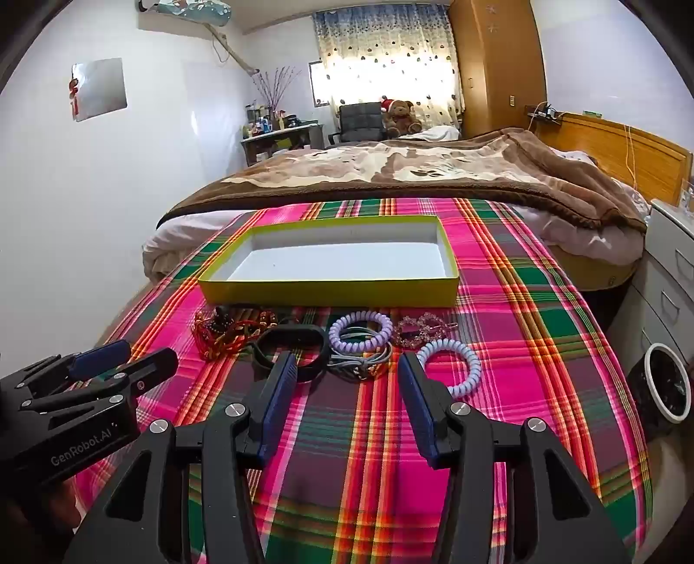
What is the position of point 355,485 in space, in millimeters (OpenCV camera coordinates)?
(6, 112, 124)

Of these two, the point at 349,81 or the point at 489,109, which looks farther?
the point at 349,81

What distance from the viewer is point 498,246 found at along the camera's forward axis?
0.32 m

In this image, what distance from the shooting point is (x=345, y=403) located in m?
0.17

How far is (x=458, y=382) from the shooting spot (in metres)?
0.17

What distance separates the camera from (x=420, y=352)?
0.631ft

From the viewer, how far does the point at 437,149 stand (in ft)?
4.59

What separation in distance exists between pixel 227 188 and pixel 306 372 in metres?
0.89

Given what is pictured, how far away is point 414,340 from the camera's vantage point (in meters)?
0.21

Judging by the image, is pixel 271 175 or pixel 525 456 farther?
pixel 271 175

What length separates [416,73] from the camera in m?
1.91

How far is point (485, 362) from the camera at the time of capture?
183 mm

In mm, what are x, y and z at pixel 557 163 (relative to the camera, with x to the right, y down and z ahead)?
(899, -541, 760)

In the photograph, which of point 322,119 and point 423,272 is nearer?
point 423,272

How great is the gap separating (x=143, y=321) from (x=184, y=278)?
0.10 metres

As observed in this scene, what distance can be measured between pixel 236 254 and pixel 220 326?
154mm

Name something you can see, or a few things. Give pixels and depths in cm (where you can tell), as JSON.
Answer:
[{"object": "black band", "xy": [291, 347]}, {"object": "purple coil tie", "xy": [360, 334]}, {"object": "empty yellow-green box", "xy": [330, 295], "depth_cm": 24.9}, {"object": "round bin", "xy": [664, 382]}, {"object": "pale coil tie", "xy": [451, 365]}]

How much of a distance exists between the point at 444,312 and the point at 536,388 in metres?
0.11
